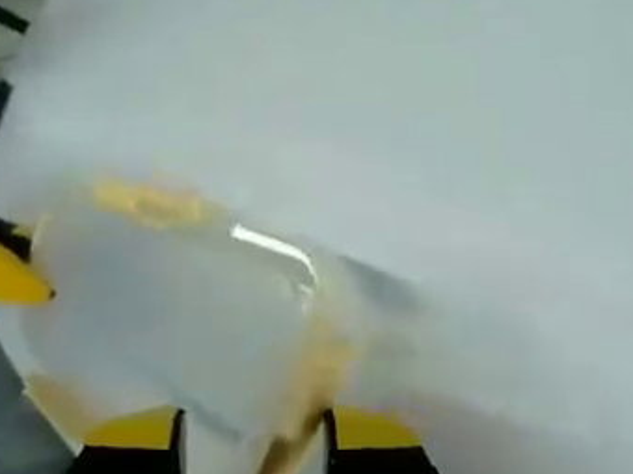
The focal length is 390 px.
Check whether point (458, 116) lies at a greater depth than point (209, 79).

No

What's the front-to-back distance from point (503, 469) to point (434, 144), relative to the camera in m?

0.042

Who is nearer to the camera, point (324, 153) or point (15, 289)?

point (15, 289)

Estimate the true distance between point (209, 79) and point (324, 153). [m]

0.112

Quick one: depth of point (498, 151) in m?

0.169

Could you work out the distance between point (458, 116) and point (434, 144) in m?

0.020

In the actual world, point (15, 289) is how far from point (498, 151) in m?

0.235

